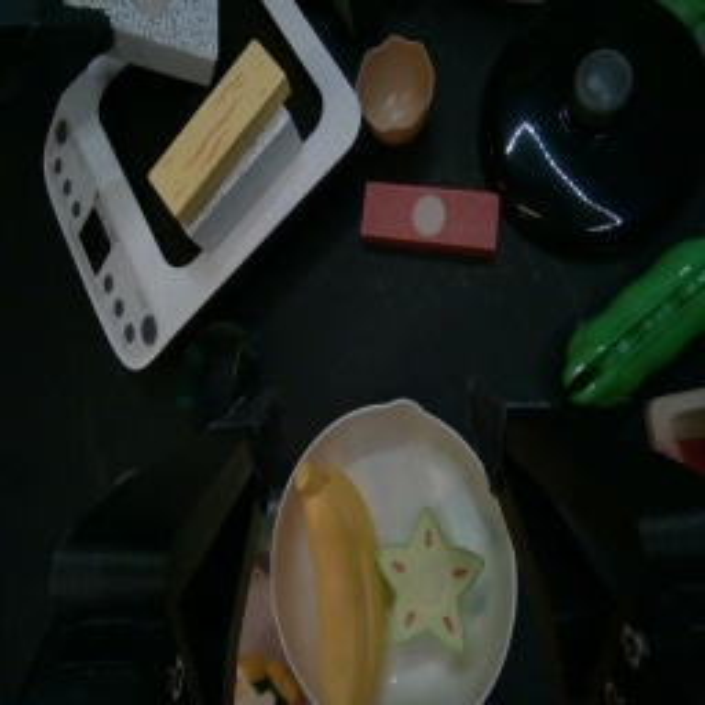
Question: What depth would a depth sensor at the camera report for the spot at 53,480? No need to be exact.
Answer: 11 in

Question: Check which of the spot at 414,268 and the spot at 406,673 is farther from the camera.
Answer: the spot at 414,268

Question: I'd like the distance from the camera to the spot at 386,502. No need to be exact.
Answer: 9 in

